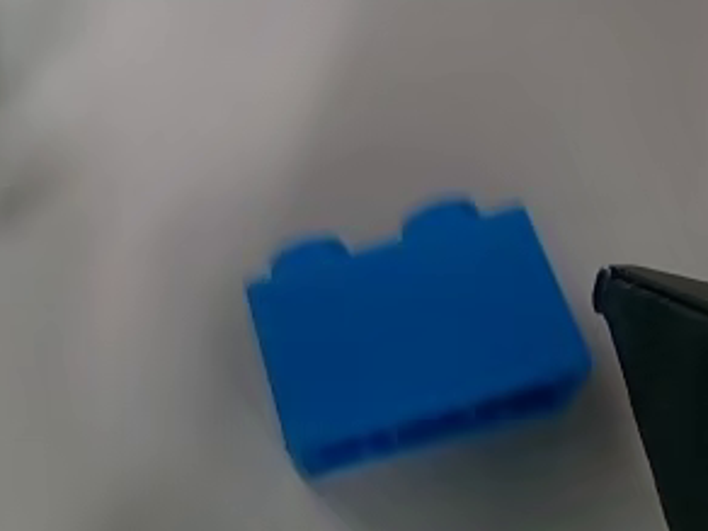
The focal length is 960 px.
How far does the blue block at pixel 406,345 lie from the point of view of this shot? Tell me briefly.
The camera is separated from the blue block at pixel 406,345 by 107mm.

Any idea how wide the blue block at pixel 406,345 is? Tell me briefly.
The true width of the blue block at pixel 406,345 is 23mm.

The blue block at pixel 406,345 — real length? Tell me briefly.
The estimated length of the blue block at pixel 406,345 is 33mm.

